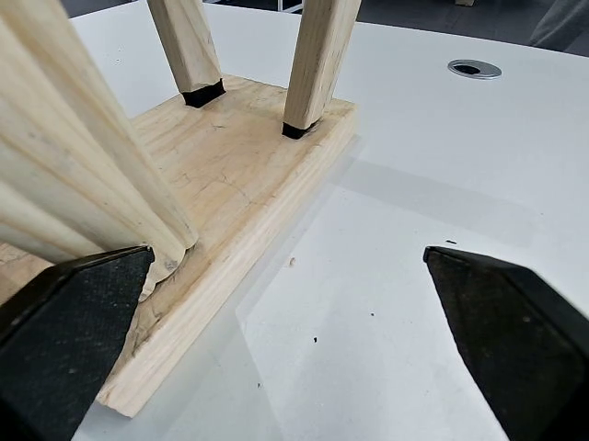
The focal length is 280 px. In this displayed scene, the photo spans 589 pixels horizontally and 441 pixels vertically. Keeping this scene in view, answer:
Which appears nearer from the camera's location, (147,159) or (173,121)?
(147,159)

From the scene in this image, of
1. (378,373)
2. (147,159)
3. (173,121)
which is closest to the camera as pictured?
(147,159)

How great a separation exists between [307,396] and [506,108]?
1.037 feet

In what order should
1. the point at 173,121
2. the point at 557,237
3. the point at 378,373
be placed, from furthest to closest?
the point at 173,121
the point at 557,237
the point at 378,373

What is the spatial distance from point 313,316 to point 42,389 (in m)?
0.10

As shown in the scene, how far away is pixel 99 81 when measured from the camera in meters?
0.08

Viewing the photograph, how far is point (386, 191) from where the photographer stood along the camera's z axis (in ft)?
0.64

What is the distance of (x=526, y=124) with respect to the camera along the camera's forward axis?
250mm

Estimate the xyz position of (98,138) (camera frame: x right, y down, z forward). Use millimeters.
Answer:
(-54, -28, 79)

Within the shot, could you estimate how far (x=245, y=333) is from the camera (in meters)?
0.13

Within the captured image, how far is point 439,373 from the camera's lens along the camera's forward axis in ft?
0.38

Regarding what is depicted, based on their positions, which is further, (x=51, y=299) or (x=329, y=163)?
(x=329, y=163)

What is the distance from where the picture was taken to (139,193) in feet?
0.31

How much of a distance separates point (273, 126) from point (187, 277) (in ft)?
0.43

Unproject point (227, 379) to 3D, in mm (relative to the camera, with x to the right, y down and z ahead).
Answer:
(-26, 58, 115)

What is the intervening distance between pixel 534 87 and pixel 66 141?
16.23 inches

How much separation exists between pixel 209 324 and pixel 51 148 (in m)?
0.09

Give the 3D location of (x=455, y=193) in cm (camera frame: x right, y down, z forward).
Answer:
(11.3, -3.1, 19.3)

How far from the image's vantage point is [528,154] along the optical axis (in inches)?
8.68

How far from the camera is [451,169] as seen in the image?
0.690 feet

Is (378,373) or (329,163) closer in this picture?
(378,373)

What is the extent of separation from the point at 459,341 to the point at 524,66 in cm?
41.7

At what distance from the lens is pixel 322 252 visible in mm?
160
